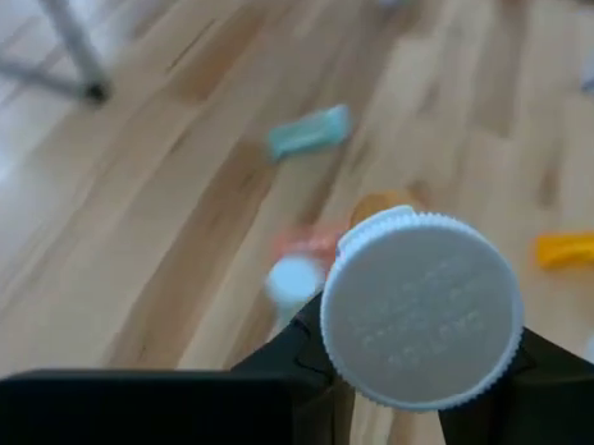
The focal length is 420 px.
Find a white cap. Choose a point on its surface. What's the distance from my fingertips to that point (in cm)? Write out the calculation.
Where the fingertips would meet: pixel (397, 290), depth ≈ 11.0 cm
White cap: pixel (423, 308), depth ≈ 5.7 cm
Ahead = object depth − fingertip depth = 5.7 − 11.0 = -5.3 cm
Right of the fingertips ≈ -0.1 cm
Down from the fingertips ≈ -0.7 cm
Straight-line distance = √(ahead² + right² + down²) = √((-5.3)² + (-0.1)² + (-0.7)²) = 5.3 cm
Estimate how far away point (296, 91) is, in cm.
37.1
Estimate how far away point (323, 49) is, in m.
0.404
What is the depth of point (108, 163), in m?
0.310
